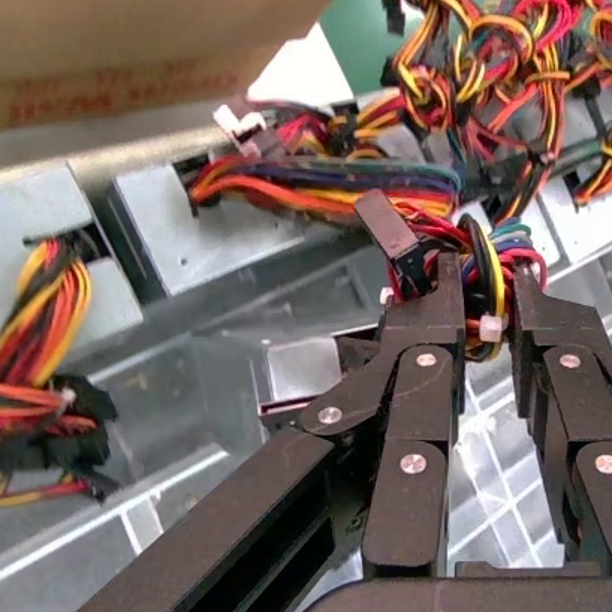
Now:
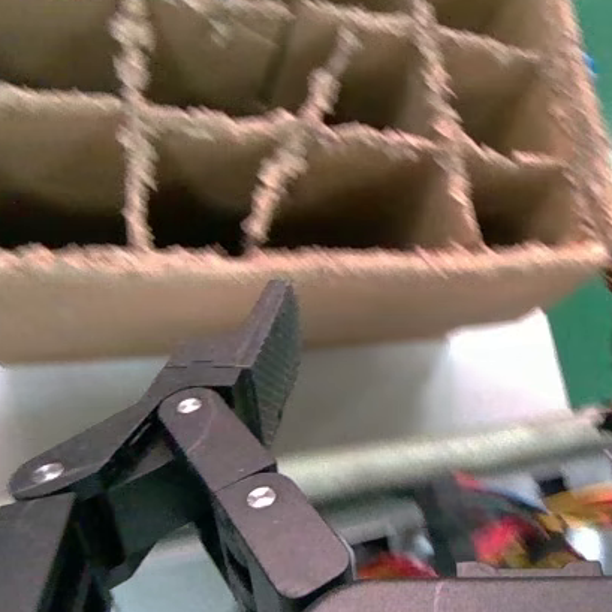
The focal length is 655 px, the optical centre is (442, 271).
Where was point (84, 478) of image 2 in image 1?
on the gripper
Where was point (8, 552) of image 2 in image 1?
on the gripper
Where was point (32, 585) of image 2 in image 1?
on the gripper
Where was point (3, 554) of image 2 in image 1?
on the gripper
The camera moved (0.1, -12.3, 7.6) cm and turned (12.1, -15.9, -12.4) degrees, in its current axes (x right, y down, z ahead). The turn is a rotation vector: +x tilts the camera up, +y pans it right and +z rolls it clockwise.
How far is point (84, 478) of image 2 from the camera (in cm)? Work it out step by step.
Match in image 1: it moves with the camera, so can't triangulate
Depth by eye ≈ 9.1 cm
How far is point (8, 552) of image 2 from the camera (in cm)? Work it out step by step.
Match in image 1: it moves with the camera, so can't triangulate
Depth by eye ≈ 7.8 cm
